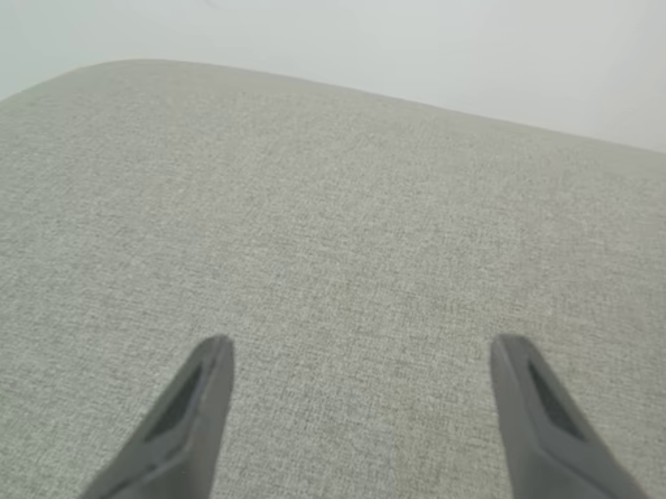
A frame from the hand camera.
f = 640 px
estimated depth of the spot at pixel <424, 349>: 23.2 cm
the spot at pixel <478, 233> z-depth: 29.7 cm
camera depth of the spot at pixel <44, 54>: 70.9 cm
